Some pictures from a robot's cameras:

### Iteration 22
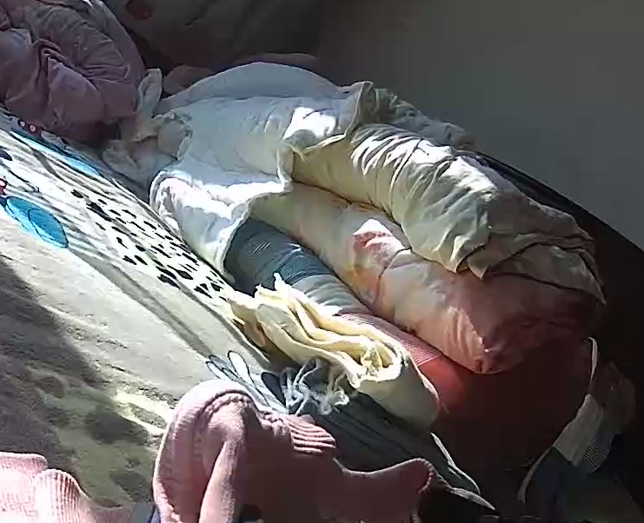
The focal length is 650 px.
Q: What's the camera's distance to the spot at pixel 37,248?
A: approx. 1.8 feet
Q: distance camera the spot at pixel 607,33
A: approx. 5.1 feet
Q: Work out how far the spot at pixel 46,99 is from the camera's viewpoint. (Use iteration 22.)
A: approx. 4.0 feet

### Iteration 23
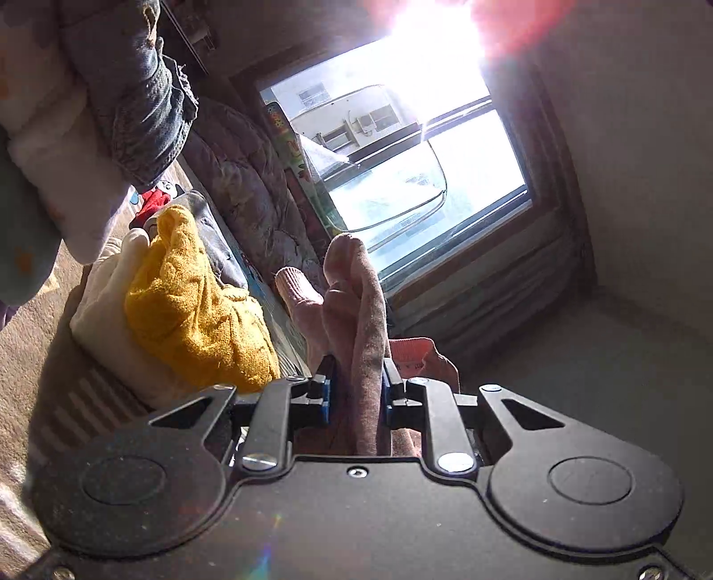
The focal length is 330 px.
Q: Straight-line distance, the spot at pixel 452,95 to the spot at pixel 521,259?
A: approx. 3.7 feet
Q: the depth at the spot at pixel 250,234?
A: approx. 4.0 feet
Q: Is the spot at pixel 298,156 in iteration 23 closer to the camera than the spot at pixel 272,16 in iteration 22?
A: yep
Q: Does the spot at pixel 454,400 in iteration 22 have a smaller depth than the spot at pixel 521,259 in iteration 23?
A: yep
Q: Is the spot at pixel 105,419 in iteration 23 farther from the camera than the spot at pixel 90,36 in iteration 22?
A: nope
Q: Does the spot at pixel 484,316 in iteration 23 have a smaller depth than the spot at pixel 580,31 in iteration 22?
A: nope
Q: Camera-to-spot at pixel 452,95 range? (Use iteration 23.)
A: approx. 5.6 feet
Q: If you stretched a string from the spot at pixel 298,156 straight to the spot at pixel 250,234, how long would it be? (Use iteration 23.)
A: approx. 1.8 feet
